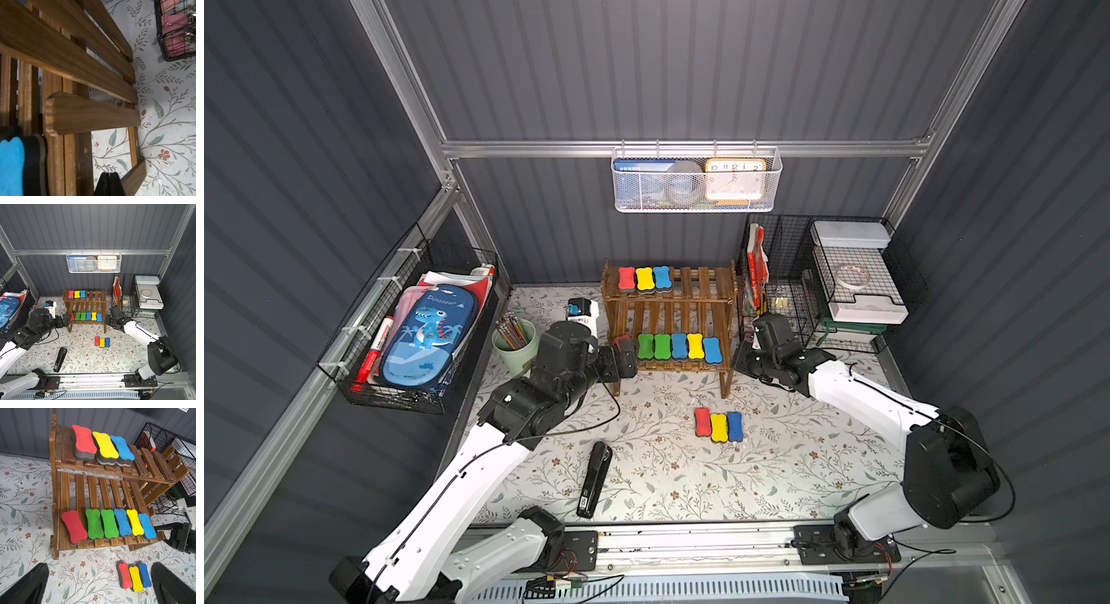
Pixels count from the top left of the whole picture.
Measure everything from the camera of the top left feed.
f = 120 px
I need to point straight at the end blue eraser at (9, 177). How much left/right, how much up/down?
left: 7.2 centimetres; up: 0.7 centimetres

depth of the end blue eraser at (9, 177)
around 8.8 centimetres

